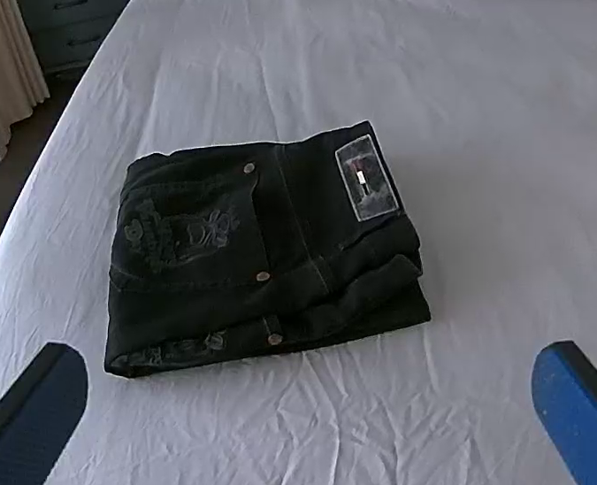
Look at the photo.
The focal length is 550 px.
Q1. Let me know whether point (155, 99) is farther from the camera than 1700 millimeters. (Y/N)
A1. N

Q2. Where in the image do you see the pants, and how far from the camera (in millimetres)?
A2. (259, 251), 420 millimeters

